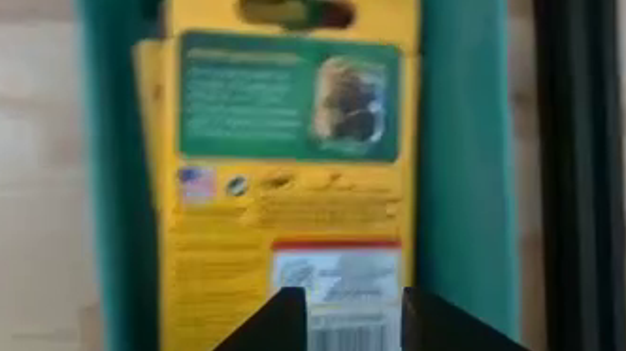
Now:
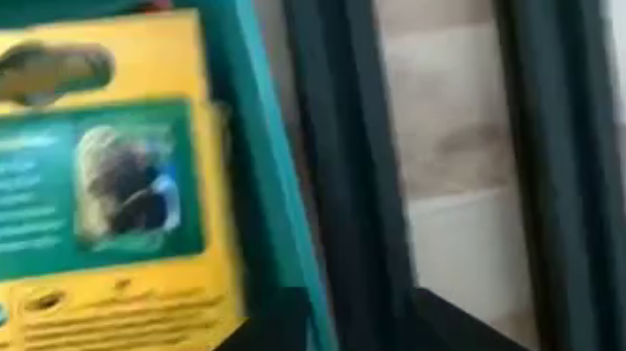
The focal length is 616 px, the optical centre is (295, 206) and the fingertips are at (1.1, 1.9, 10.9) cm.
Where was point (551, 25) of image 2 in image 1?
[582, 25]
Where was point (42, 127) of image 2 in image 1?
[298, 50]
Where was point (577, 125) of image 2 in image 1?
[595, 102]
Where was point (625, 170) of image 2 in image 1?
[622, 134]
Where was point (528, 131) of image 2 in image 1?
[558, 102]
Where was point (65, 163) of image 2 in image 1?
[309, 79]
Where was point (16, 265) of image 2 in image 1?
[262, 149]
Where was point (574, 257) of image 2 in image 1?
[584, 193]
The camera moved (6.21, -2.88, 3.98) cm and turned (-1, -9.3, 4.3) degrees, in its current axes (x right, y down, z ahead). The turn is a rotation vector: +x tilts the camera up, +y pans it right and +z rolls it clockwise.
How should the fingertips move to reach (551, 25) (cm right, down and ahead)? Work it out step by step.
Same point in image 1: (582, 25)
Lens distortion: small
With the camera's turn undone = (582, 25) rotated by (1, 9.3, -4.3) degrees = (700, -32)
Shift in x = 700 - 551 = 149 px
Pixels from centre = 700 - 295 = 405 px
Depth = (focal length × move right - pixels from centre × move ahead) / shift = (616 × 6.21 - 405 × 3.98) / 149 = (3825.36 - 1611.9) / 149 = 2213.46 / 149 = 14.9 cm
Right of the camera = (x - centre x) × depth / focal length = (551 - 295) × 14.9 / 616 = 6.2 cm
Down from the camera = (y - centre y) × depth / focal length = (25 - 206) × 14.9 / 616 = -4.4 cm
Offset = (right, down, depth) - fingertips = (6.2, -4.4, 14.9) - (1.1, 1.9, 10.9) = (5.1, -6.3, 4.0) cm
Would closing now pinch that exact spot? no
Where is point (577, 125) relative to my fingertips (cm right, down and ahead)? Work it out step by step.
Same point in image 1: (595, 102)
Lens distortion: small
With the camera's turn undone = (595, 102) rotated by (1, 9.3, -4.3) degrees = (722, 51)
Shift in x = 722 - 577 = 145 px
Pixels from centre = 722 - 295 = 427 px
Depth = (focal length × move right - pixels from centre × move ahead) / shift = (616 × 6.21 - 427 × 3.98) / 145 = (3825.36 - 1699.46) / 145 = 2125.9 / 145 = 14.7 cm
Right of the camera = (x - centre x) × depth / focal length = (577 - 295) × 14.7 / 616 = 6.7 cm
Down from the camera = (y - centre y) × depth / focal length = (125 - 206) × 14.7 / 616 = -1.9 cm
Offset = (right, down, depth) - fingertips = (6.7, -1.9, 14.7) - (1.1, 1.9, 10.9) = (5.6, -3.8, 3.8) cm
Would closing now pinch that exact spot? no
